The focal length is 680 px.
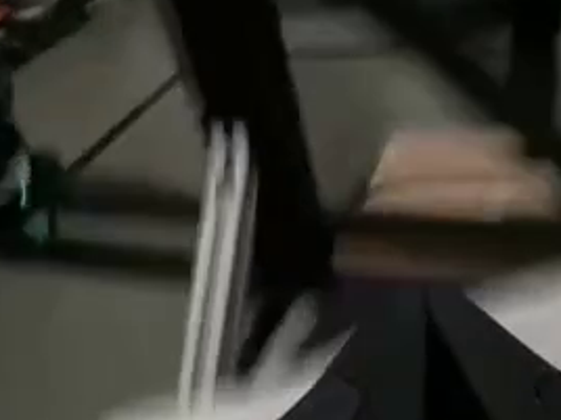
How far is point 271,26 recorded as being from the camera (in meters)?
0.298

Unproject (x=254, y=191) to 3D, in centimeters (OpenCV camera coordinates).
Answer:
(-1.1, -0.9, 31.9)

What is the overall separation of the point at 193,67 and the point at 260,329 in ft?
0.409

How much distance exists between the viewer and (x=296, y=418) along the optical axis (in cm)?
6.4

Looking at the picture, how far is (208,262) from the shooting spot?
1.037ft

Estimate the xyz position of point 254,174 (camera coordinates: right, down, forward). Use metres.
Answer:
(-0.011, -0.017, 0.317)

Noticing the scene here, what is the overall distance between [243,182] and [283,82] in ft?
0.162

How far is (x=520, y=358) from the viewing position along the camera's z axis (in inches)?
2.95

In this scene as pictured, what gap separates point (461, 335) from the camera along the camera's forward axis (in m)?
0.082

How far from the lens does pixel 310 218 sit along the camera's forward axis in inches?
13.13

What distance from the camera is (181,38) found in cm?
30.2

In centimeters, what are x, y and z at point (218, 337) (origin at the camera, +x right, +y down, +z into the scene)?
(-2.7, 5.8, 31.4)

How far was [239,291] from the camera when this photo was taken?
12.58 inches

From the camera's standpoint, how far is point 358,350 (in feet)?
0.260
